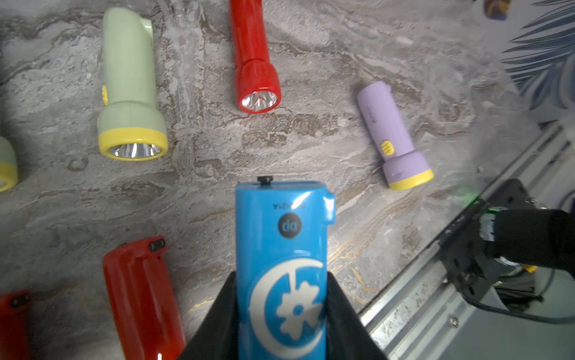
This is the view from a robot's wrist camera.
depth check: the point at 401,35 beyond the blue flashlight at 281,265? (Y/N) Y
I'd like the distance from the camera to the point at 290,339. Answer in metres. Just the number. 0.064
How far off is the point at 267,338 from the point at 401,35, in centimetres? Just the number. 38.9
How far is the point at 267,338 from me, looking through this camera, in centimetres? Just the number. 6.3
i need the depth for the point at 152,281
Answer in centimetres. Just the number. 14.3
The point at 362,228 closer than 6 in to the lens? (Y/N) N
